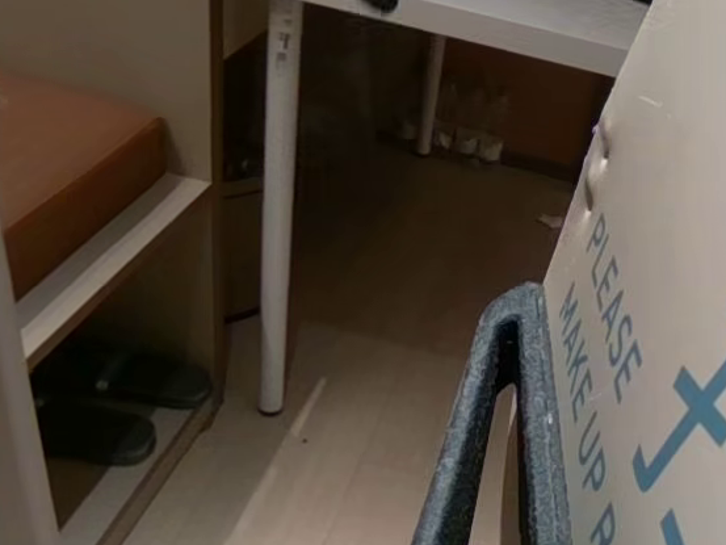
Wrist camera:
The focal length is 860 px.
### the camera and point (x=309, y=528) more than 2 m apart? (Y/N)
N

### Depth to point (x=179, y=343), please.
around 1.39 m

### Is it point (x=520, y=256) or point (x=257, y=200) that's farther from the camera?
point (x=520, y=256)

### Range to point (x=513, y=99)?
around 2.30 m

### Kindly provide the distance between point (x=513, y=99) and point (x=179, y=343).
around 1.27 m

